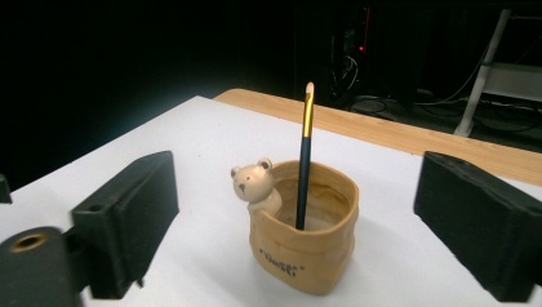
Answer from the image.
Relative to the camera, is point (39,213) nearer than the pot at (306,247)?
a. No
b. Yes
=> a.
From the camera, how far is point (324,90)?
a. 2682 mm
b. 4520 mm
c. 1591 mm
d. 944 mm
=> c.
Give the 3D distance separating the pot at (306,247) and point (320,130).
a. 131 mm
b. 68 mm
c. 36 mm
d. 250 mm
=> d.
Estimate the extra distance from the camera to point (520,121) compared with point (320,130).
a. 1181 mm
b. 637 mm
c. 185 mm
d. 343 mm
=> a.
